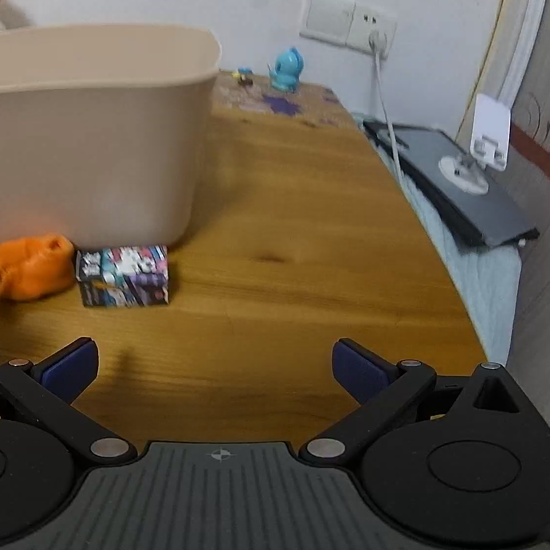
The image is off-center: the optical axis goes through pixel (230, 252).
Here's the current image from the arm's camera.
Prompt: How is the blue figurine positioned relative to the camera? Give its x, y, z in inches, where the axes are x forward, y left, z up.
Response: 20.0, -4.0, 11.6

